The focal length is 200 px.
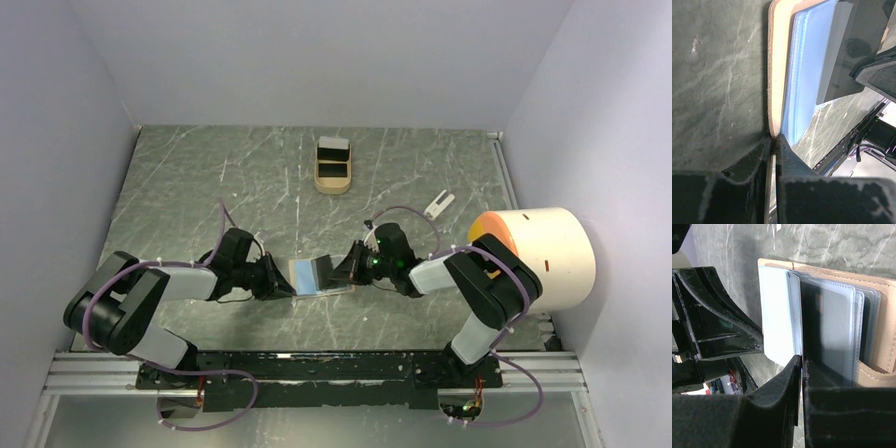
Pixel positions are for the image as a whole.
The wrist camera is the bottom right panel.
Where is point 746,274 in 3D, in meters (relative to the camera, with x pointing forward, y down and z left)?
(0.270, -0.079, 0.047)

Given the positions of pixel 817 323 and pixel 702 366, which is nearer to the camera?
pixel 817 323

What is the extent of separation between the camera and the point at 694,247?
0.608 meters

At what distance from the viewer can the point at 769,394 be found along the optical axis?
7.9 centimetres

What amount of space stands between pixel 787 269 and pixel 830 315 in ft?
0.204

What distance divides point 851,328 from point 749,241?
0.181 metres

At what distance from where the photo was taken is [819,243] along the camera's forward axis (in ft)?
0.424

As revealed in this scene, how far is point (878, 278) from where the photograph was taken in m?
0.092

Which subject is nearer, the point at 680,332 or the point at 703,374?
the point at 680,332

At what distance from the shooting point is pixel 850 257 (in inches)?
4.29

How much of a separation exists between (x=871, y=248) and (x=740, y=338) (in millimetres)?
174

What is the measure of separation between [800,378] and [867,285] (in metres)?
0.069

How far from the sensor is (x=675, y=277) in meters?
0.218

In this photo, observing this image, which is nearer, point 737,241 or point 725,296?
point 725,296

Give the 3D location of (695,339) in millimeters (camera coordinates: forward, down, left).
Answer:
(232, 3, 94)

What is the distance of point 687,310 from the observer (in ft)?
0.744

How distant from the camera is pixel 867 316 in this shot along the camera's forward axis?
9.8 centimetres
